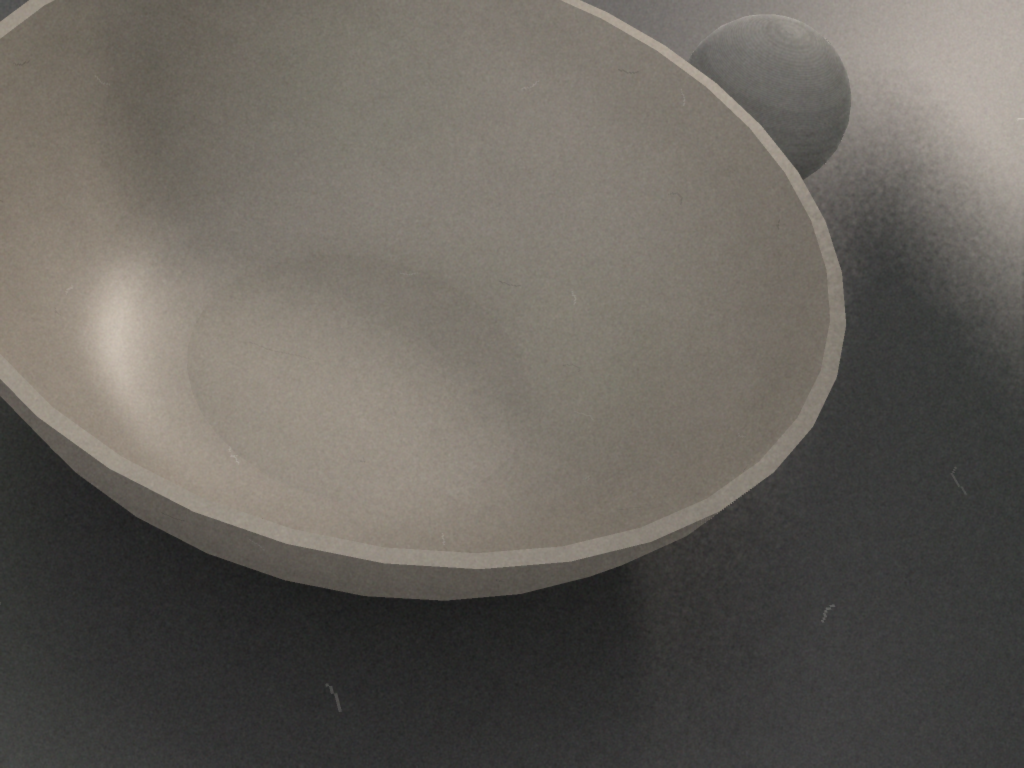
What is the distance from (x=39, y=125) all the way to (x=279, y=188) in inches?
2.17

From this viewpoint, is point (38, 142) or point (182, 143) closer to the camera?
point (38, 142)

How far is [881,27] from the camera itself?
49.6 cm

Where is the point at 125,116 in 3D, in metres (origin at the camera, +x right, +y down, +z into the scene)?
(-0.076, -0.053, 0.364)

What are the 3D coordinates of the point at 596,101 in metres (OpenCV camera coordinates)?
(0.018, -0.059, 0.386)

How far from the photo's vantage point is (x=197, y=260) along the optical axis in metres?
0.368

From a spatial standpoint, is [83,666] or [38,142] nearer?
[83,666]

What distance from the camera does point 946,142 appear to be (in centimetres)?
46.5

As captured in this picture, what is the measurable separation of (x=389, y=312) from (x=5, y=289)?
0.080 m

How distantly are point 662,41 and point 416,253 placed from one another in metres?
0.118

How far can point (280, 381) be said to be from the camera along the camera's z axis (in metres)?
0.351

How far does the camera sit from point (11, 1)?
0.421m

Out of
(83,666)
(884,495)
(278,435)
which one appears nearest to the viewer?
(83,666)

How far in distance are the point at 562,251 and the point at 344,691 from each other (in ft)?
0.379

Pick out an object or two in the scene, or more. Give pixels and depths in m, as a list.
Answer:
- bowl (402, 283): 0.378 m

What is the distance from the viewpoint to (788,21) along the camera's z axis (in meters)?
0.413

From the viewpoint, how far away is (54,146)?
0.350 meters

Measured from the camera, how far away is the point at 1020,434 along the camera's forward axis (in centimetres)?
39.3
